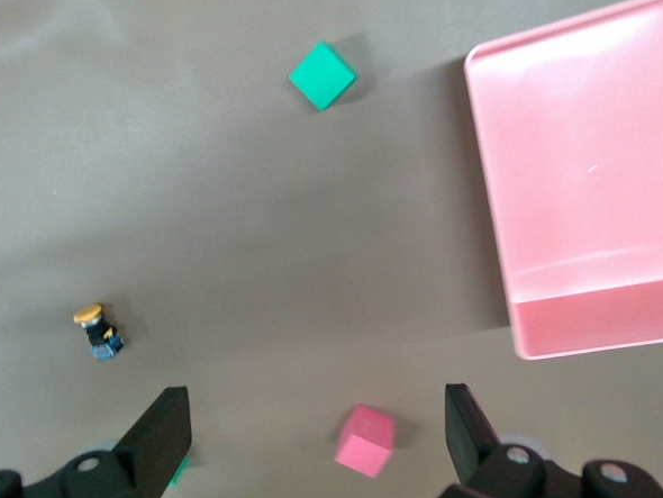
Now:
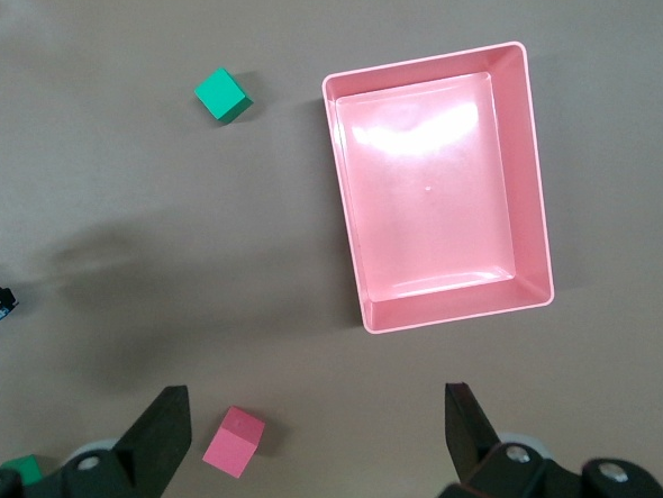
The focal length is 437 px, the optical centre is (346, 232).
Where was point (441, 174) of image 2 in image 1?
[611, 150]
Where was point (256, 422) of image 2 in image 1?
[386, 420]
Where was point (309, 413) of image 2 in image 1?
[440, 411]
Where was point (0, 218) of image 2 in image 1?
[102, 231]
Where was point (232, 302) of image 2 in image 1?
[351, 307]
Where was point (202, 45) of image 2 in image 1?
[290, 8]
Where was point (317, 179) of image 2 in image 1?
[445, 167]
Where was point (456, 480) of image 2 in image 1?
on the gripper
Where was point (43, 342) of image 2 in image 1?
[165, 346]
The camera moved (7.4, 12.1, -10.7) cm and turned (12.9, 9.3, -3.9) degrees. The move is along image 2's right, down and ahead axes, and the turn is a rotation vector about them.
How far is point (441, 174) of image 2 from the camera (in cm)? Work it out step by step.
In image 1: (611, 150)
Lens distortion: small
Corrected for the turn = (611, 150) rotated by (-12.9, -9.3, 3.9) degrees = (521, 266)
Parallax in y = 266 - 174 = 92 px
Pixels from centre = 266 - 232 = 34 px
Depth = (focal length · move down - pixels from centre · move ahead) / parallax = (437 · 12.1 - 34 · (-10.7)) / 92 = (5287.7 - (-363.8)) / 92 = 5651.5 / 92 = 61.4 cm
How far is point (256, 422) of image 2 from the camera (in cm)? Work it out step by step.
In image 1: (386, 420)
Lens distortion: small
Corrected for the turn = (386, 420) rotated by (-12.9, -9.3, 3.9) degrees = (297, 552)
Parallax in y = 552 - 422 = 130 px
Pixels from centre = 552 - 232 = 320 px
Depth = (focal length · move down - pixels from centre · move ahead) / parallax = (437 · 12.1 - 320 · (-10.7)) / 130 = (5287.7 - (-3424)) / 130 = 8711.7 / 130 = 67.0 cm
